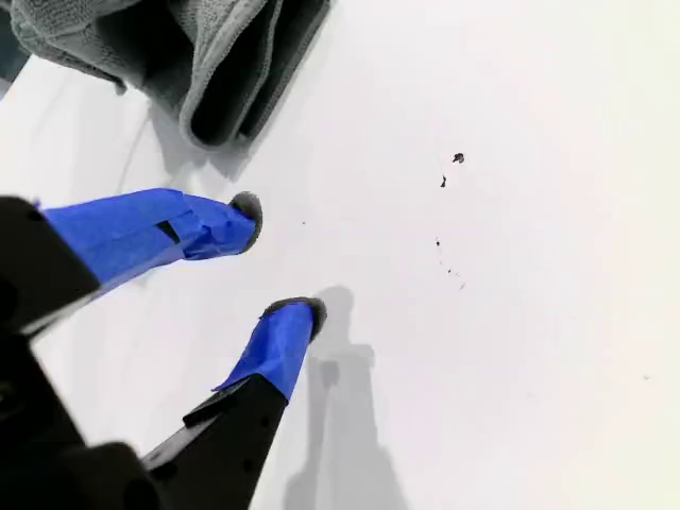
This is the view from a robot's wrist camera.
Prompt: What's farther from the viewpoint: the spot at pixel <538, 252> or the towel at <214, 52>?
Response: The towel at <214, 52>

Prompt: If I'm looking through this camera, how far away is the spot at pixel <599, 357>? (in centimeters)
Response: 10cm

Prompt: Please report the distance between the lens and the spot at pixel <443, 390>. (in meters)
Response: 0.12m

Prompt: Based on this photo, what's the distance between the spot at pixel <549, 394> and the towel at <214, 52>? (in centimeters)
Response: 15cm

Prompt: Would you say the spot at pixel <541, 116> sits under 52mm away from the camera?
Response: No

